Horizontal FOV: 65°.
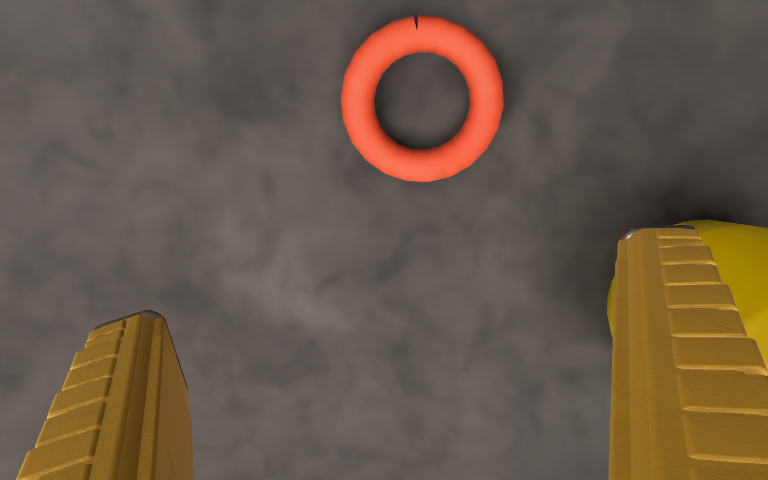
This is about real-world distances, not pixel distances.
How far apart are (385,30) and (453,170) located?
0.237 feet

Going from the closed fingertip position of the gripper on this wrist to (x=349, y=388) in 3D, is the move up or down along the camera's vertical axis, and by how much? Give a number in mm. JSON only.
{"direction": "down", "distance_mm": 64}

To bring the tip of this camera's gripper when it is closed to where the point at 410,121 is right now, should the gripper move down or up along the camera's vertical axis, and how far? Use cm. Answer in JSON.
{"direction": "up", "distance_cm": 8.0}

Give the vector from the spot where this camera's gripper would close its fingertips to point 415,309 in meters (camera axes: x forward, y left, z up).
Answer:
(0.162, -0.015, -0.017)

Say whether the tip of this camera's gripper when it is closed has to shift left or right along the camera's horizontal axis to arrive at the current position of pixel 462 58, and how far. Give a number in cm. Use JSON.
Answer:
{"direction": "right", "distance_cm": 3.3}

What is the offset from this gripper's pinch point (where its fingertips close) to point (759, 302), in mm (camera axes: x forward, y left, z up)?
(49, -132, -2)

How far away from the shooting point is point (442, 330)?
0.332 meters

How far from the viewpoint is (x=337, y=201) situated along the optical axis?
312 millimetres

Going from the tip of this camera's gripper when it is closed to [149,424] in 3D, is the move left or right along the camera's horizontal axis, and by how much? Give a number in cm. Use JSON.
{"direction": "left", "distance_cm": 4.6}

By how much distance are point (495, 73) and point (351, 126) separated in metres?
0.071

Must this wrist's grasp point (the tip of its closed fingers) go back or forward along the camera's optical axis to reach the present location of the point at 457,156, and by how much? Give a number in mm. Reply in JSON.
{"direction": "forward", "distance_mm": 121}

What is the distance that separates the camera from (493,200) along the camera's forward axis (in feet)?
1.016

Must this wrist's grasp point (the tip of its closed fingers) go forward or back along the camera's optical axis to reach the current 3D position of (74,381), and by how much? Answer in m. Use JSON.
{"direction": "back", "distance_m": 0.039}

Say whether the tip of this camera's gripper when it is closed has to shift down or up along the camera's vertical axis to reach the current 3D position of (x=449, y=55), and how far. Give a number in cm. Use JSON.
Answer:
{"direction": "up", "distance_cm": 10.6}

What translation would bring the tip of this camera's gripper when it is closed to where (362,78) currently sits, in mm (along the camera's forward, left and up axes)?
(111, 12, 95)

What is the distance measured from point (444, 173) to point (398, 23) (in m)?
0.072

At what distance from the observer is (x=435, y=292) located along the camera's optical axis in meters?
0.326

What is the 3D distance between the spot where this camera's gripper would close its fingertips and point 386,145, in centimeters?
13.9

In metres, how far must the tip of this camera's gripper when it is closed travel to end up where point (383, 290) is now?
0.159

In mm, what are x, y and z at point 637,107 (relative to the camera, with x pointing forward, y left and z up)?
(294, -124, 65)
